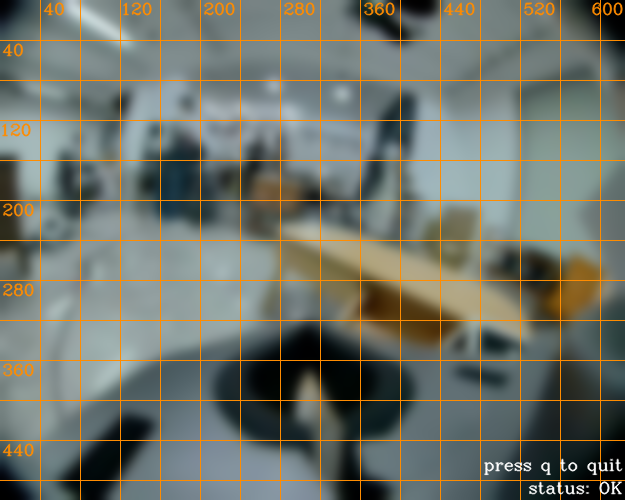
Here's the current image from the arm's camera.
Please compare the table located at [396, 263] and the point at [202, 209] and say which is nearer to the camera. The table located at [396, 263].
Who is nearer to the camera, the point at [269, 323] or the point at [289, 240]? The point at [289, 240].
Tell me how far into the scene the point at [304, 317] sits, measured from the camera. Approximately 81.8cm.
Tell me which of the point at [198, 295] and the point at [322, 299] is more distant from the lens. The point at [322, 299].
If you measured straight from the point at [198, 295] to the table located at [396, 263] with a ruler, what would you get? Approximately 94.3cm.
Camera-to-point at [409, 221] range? Approximately 252.4cm.
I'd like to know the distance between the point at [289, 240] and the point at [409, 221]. Approximately 264.3cm.
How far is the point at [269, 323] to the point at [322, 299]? Approximately 39.3cm.
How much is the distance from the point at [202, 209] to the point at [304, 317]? Approximately 224.6cm.
